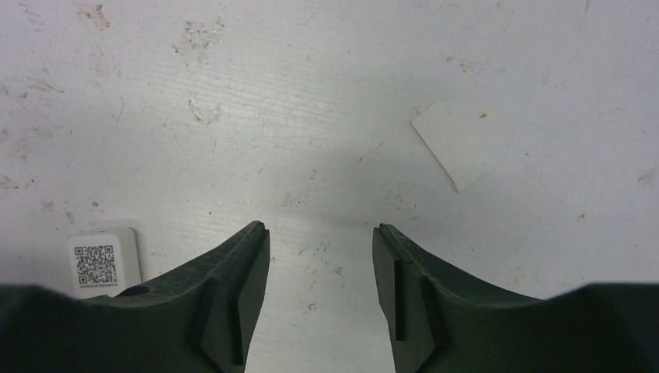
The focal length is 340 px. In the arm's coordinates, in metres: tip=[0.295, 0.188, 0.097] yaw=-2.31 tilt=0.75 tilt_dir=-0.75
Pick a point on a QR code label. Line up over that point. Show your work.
QR code label: pixel (95, 256)
Going straight down, the gripper lands at: (321, 196)
Offset right in the image ≈ -0.150 m
Offset up in the image ≈ -0.036 m
Image right, in the arm's axes = (cos(yaw), sin(yaw)) = (cos(-2.31), sin(-2.31)) = (-0.674, -0.739)
Image up, in the arm's axes = (-sin(yaw), cos(yaw)) = (0.739, -0.674)
Move = offset right × image right + offset up × image up = -0.150 × (-0.674, -0.739) + (-0.036) × (0.739, -0.674) = (0.074, 0.135) m
Target = tip + move = (0.295, 0.188) + (0.074, 0.135) = (0.369, 0.323) m
Distance to move = √(0.074² + 0.135²) = 0.154 m
Lined up to begin with (within 0.02 m)? 0.154 ≥ 0.02, so no
